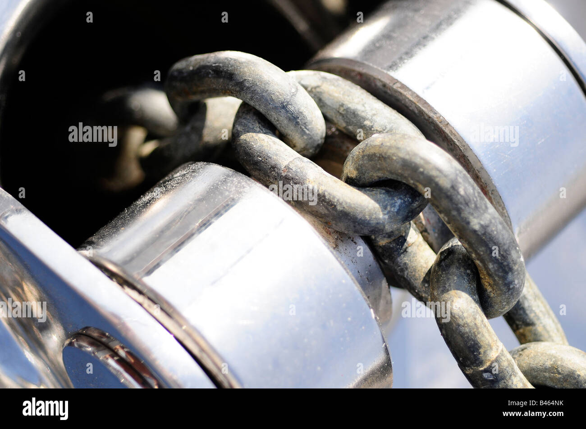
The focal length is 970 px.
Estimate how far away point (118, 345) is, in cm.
22.7
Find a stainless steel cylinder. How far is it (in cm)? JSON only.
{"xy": [249, 282], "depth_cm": 23.5}
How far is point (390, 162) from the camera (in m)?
0.237
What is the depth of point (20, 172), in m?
0.338
